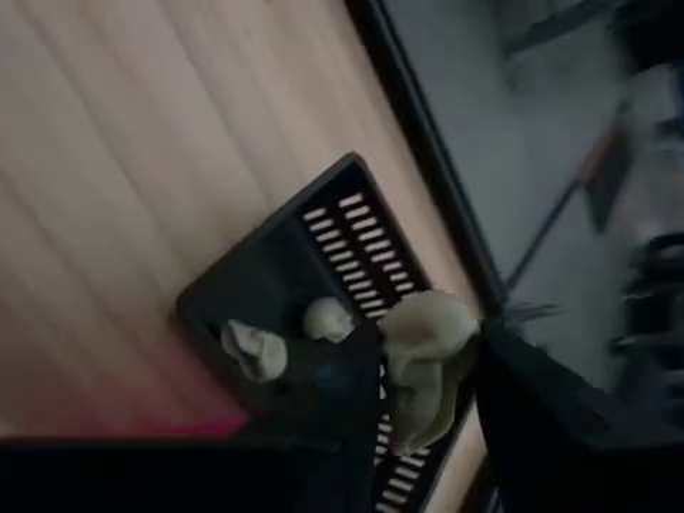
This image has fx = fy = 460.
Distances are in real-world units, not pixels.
the spot at pixel (677, 225) → the spot at pixel (612, 52) length	62.7 inches
direct distance the spot at pixel (22, 325)–the spot at pixel (624, 32)	172.1 inches
the spot at pixel (677, 225) depth (from camera)	150.1 inches
true distance the spot at pixel (175, 26) to the spot at pixel (39, 136)	3.3 inches
nearest to cam (the spot at pixel (138, 284)|the spot at pixel (22, 325))	the spot at pixel (22, 325)
